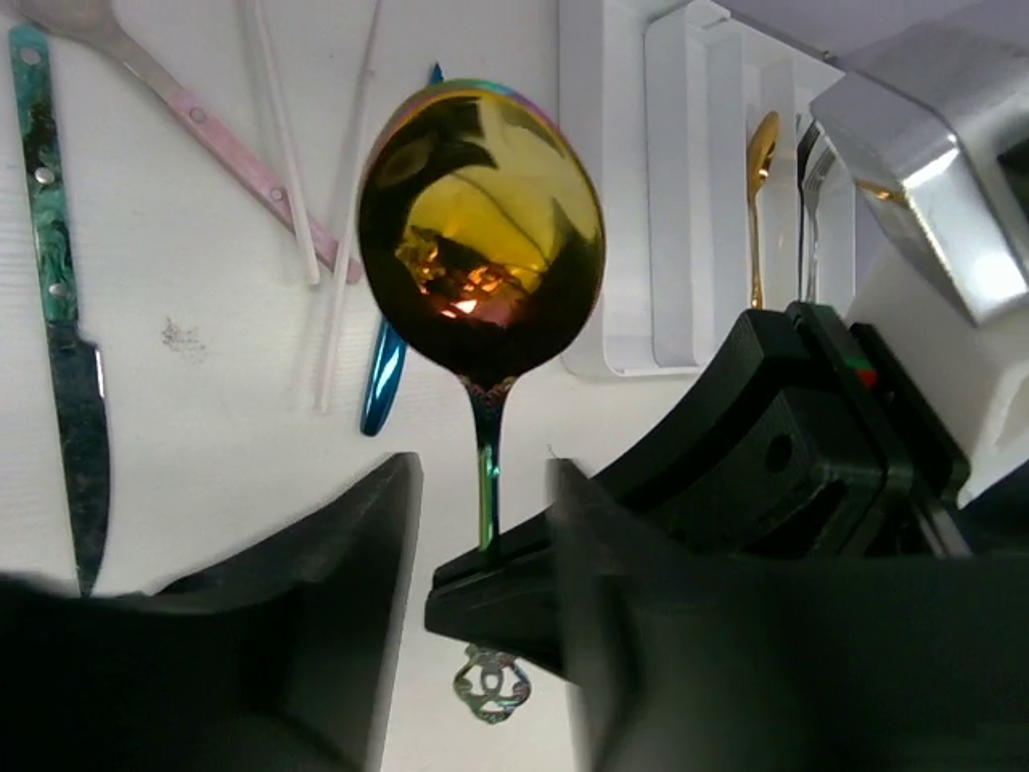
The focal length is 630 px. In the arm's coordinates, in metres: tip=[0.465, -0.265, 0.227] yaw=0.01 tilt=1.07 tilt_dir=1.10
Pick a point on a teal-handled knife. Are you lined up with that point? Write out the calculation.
Teal-handled knife: pixel (76, 373)
Going straight down, the gripper lands at: (232, 431)
Gap right in the image ≈ -0.064 m
Gap up in the image ≈ 0.026 m
Image right, in the arm's axes = (cos(yaw), sin(yaw)) = (cos(0.01), sin(0.01)) = (1.000, 0.010)
Image up, in the arm's axes = (-sin(yaw), cos(yaw)) = (-0.010, 1.000)
Move = gap right · image right + gap up · image up = -0.064 · (1.000, 0.010) + 0.026 · (-0.010, 1.000) = (-0.064, 0.025) m
Goal = tip + move = (0.465, -0.265) + (-0.064, 0.025) = (0.401, -0.240) m
Distance to move = √((-0.064)² + 0.025²) = 0.069 m
Lined up (within 0.02 m)? 0.069 ≥ 0.02, so no
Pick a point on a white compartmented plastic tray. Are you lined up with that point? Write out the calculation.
White compartmented plastic tray: pixel (669, 87)
Going straight down, the gripper lands at: (232, 431)
Gap right in the image ≈ 0.300 m
Gap up in the image ≈ 0.252 m
Image right, in the arm's axes = (cos(yaw), sin(yaw)) = (cos(0.01), sin(0.01)) = (1.000, 0.010)
Image up, in the arm's axes = (-sin(yaw), cos(yaw)) = (-0.010, 1.000)
Move = gap right · image right + gap up · image up = 0.300 · (1.000, 0.010) + 0.252 · (-0.010, 1.000) = (0.297, 0.255) m
Goal = tip + move = (0.465, -0.265) + (0.297, 0.255) = (0.762, -0.010) m
Distance to move = √(0.297² + 0.255²) = 0.391 m
Lined up (within 0.02 m)? 0.391 ≥ 0.02, so no
